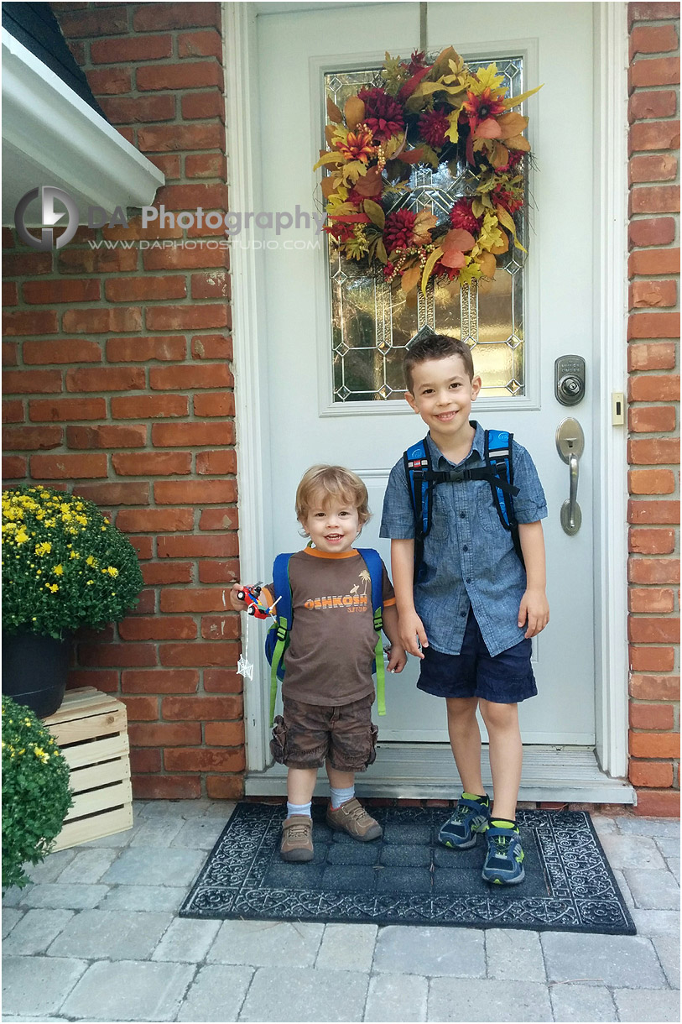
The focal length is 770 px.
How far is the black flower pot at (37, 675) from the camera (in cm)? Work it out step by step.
Opposite edges: (40, 635), (40, 719)
Real size: about 24.0 cm
Size in pixels = 719 - 635 = 84 px
Depth = focal length * real size / size in pixels = 770 * 24.0 / 84 = 220.0 cm
